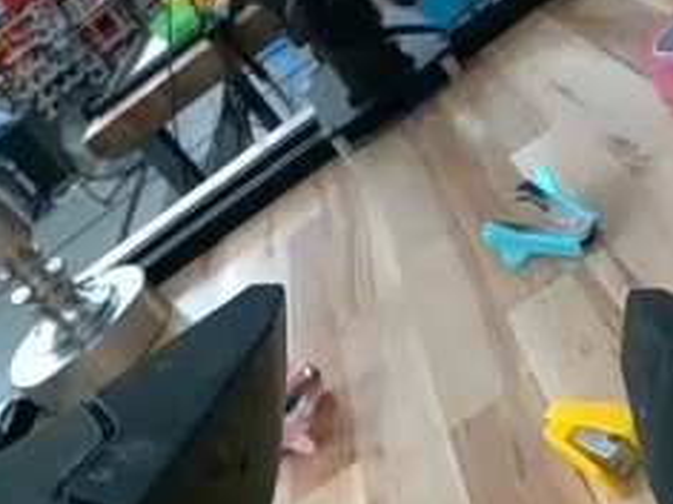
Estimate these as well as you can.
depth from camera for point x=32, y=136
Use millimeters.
3746mm
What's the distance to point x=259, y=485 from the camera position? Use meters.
0.088m
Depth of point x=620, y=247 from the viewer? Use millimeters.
427mm
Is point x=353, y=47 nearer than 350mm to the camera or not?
no
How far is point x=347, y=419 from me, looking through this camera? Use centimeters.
45.2cm
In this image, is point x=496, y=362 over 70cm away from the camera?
no
